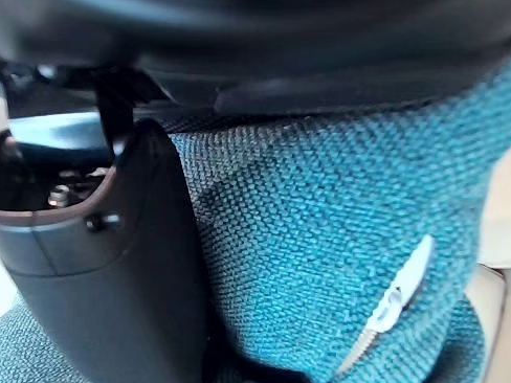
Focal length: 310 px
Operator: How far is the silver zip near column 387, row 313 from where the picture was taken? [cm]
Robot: ~6.1 centimetres
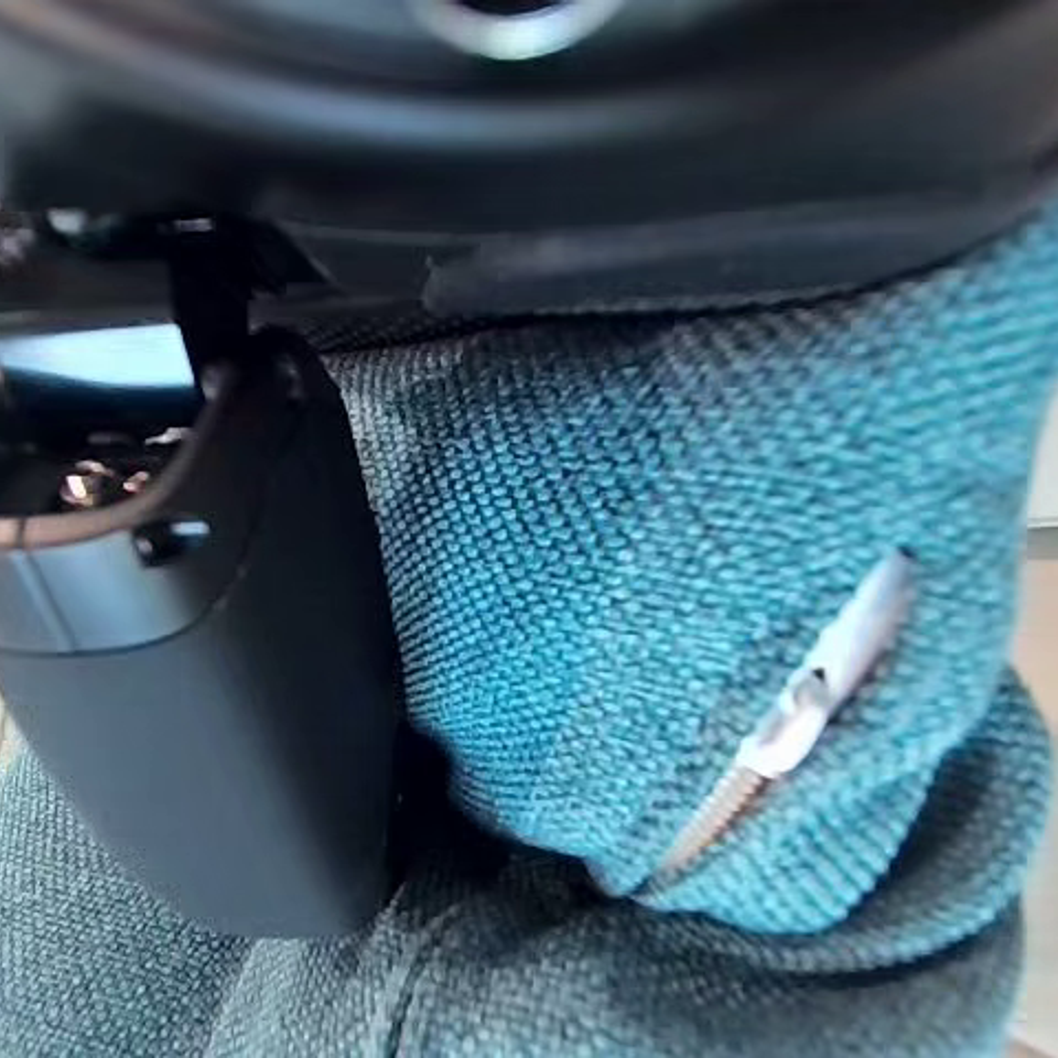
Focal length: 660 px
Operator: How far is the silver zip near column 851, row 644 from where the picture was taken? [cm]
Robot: ~5.9 centimetres
